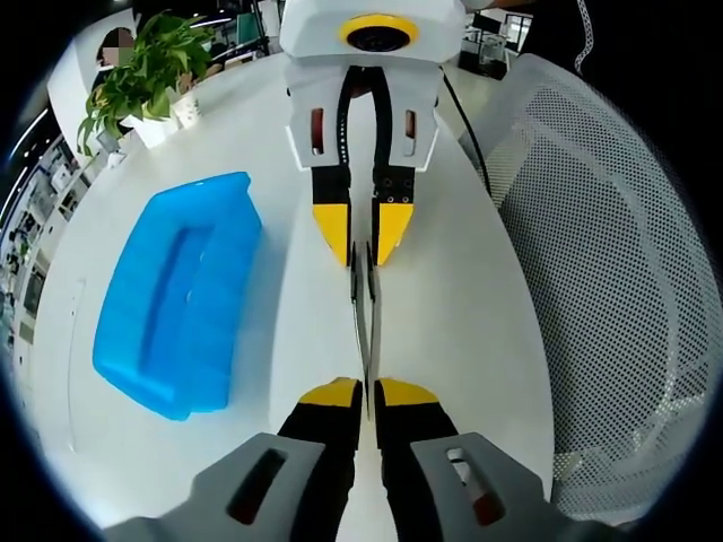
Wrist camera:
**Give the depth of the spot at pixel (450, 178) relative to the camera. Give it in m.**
0.216 meters.

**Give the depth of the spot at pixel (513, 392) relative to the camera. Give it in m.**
0.119 meters.

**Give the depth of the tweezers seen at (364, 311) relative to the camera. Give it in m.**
0.152 meters.

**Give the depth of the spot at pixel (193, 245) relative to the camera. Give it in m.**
0.180 meters.

